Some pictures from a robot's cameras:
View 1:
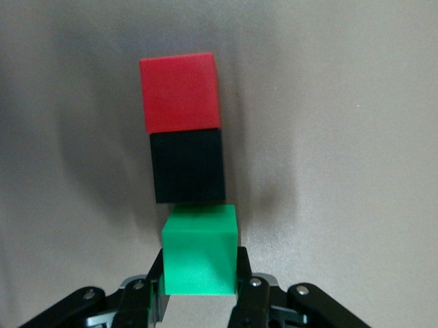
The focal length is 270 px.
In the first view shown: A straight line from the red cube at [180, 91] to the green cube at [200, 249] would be seven centimetres long.
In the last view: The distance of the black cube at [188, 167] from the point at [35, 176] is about eleven centimetres.
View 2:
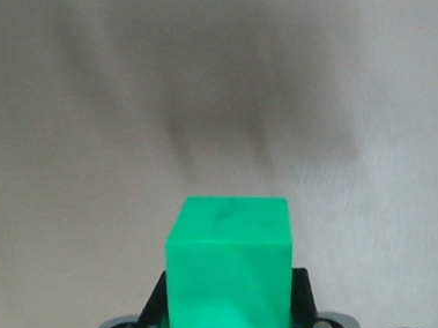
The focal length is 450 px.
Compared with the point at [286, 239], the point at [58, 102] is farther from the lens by thirteen centimetres.
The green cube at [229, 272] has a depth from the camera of thirteen centimetres.
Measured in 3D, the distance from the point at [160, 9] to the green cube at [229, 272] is sixteen centimetres.
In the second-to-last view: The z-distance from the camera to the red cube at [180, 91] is twelve centimetres.
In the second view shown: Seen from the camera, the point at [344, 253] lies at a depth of twenty-four centimetres.
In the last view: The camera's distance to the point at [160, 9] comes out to twenty-four centimetres.
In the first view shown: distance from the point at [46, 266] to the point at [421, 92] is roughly twenty-six centimetres
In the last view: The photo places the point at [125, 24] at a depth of twenty-four centimetres.
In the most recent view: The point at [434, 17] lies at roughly twenty-one centimetres from the camera.
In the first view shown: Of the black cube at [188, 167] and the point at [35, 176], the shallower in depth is the black cube at [188, 167].
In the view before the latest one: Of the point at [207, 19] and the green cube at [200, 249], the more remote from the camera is the point at [207, 19].
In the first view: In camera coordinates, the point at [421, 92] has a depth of fifteen centimetres.
